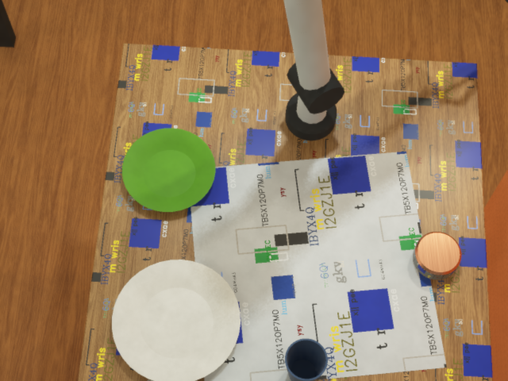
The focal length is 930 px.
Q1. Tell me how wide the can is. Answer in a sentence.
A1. The width across the can works out to 0.3 feet.

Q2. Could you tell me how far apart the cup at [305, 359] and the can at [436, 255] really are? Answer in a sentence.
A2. In the real scene, the cup at [305, 359] and the can at [436, 255] are separated by 1.0 feet, point to point.

